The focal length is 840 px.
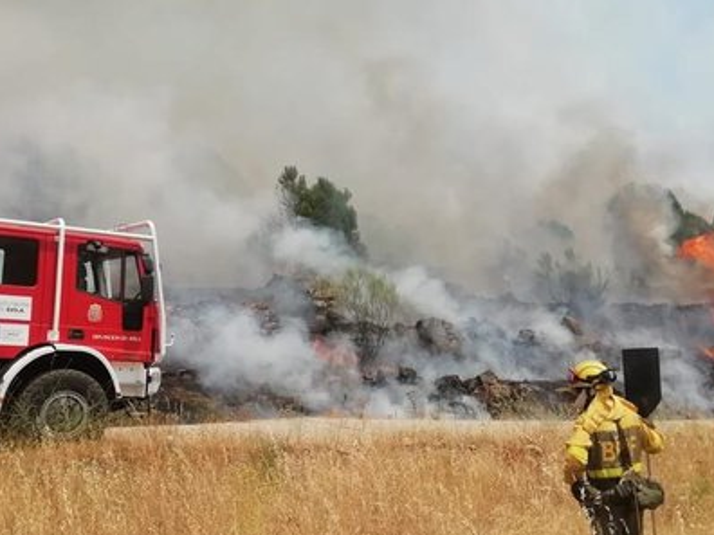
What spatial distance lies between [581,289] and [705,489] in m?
23.8

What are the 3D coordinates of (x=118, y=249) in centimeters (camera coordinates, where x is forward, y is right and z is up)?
(1084, -307, 24)

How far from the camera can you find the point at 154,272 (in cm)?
1095

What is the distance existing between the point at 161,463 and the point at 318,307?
36.2ft

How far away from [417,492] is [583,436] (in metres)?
2.95

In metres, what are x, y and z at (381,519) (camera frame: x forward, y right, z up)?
(6.57, 0.19, -1.95)

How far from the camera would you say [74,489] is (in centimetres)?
696

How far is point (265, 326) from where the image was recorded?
17398 mm

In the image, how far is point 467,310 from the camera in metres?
24.9

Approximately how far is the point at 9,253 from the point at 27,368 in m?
1.40

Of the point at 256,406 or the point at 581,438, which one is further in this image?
the point at 256,406

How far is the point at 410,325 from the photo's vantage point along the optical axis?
22.2 metres

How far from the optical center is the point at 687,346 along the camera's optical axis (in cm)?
2565

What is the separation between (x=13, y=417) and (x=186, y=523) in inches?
165

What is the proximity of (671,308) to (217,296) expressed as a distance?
16.7 meters

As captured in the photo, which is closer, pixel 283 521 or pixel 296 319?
pixel 283 521

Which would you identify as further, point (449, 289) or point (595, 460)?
point (449, 289)

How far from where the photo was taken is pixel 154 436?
988 cm

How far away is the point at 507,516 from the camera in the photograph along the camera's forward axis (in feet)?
22.4

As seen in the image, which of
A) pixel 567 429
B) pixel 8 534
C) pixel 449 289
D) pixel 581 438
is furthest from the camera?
pixel 449 289

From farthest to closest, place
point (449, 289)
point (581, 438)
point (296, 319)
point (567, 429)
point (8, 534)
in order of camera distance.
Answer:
point (449, 289) > point (296, 319) > point (567, 429) > point (8, 534) > point (581, 438)

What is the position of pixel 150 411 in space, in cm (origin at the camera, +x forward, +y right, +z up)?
(1128, -274, -191)

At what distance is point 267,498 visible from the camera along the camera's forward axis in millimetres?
6850
